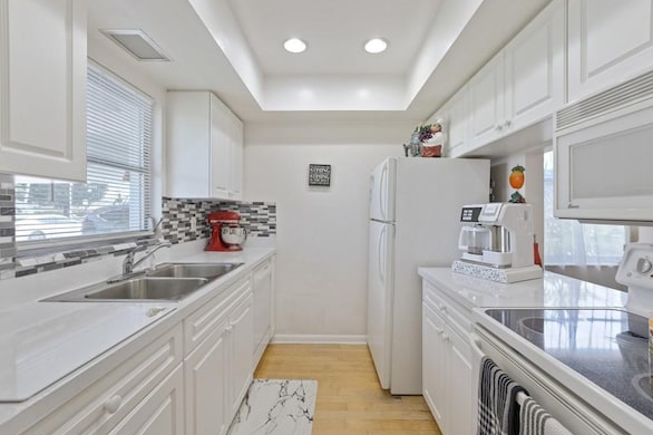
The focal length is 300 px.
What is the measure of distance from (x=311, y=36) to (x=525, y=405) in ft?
7.78

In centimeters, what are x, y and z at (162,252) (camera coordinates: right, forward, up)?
(-119, 222, -25)

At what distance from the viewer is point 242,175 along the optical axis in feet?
10.3

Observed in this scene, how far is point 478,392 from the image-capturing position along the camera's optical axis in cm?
115

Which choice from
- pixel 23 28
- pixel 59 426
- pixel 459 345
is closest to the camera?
pixel 59 426

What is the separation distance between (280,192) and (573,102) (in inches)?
99.4

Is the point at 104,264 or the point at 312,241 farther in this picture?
the point at 312,241

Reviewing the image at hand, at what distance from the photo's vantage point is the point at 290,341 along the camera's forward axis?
3148 millimetres

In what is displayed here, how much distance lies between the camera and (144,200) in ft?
7.18

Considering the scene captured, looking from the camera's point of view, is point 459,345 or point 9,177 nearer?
point 9,177

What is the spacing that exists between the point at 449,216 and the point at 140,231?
2.16 m

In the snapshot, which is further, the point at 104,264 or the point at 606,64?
the point at 104,264

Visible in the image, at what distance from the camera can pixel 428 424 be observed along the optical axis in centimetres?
195

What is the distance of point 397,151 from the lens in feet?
10.3

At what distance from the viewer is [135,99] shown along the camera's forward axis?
2.05 m

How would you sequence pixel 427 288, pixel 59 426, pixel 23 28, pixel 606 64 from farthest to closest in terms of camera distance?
pixel 427 288, pixel 606 64, pixel 23 28, pixel 59 426

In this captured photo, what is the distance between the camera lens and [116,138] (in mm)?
1876

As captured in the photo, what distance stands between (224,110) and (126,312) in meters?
1.96

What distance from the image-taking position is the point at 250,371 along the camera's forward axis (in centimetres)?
221

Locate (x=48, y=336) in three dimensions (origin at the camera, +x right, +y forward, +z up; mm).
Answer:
(-807, 898, -344)

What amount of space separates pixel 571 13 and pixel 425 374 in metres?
2.05

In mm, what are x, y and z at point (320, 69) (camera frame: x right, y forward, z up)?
(-54, 2710, 1322)

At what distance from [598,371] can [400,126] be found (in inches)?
107
